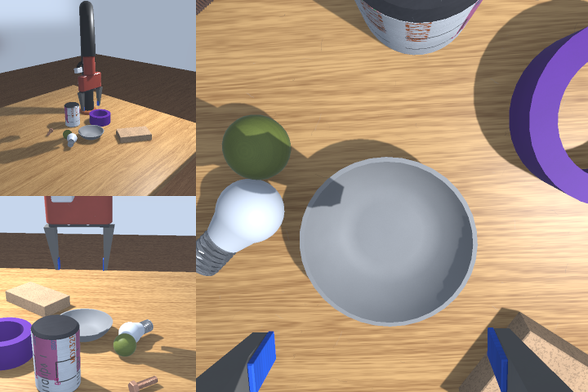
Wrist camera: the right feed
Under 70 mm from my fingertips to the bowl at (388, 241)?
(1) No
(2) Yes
1
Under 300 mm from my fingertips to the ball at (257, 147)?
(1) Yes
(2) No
1
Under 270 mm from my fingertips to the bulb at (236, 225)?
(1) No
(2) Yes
2
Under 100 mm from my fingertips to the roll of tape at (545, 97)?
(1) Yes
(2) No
2
